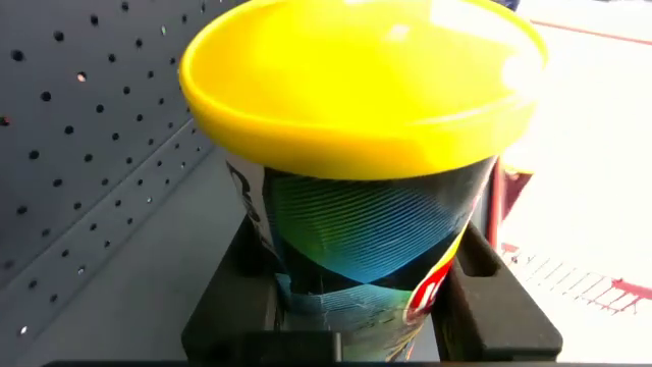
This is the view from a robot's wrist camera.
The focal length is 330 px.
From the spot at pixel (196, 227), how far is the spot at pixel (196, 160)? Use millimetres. Looks like 73 mm.
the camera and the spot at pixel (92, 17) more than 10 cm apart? yes
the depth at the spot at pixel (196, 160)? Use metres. Its depth is about 0.327 m.
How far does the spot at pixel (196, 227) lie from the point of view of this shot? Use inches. Depth: 11.5 in.
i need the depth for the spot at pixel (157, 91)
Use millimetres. Around 256 mm.
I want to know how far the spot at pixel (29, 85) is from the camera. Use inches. Somewhere near 6.9 in.
